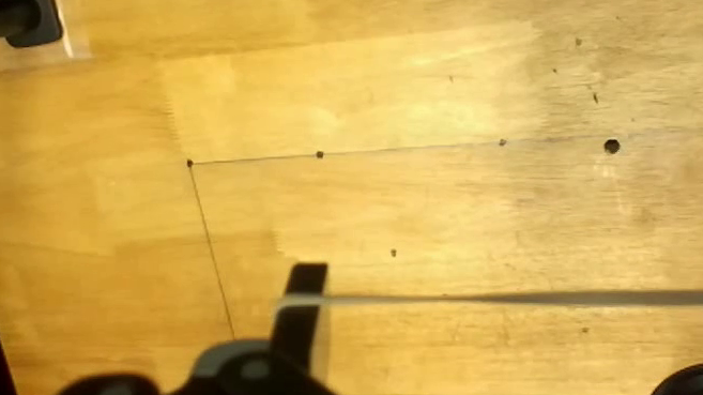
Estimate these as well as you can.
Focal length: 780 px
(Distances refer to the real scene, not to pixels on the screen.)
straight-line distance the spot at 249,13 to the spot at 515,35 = 0.179m
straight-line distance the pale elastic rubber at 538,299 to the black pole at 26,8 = 0.416m
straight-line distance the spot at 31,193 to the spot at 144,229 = 0.101m
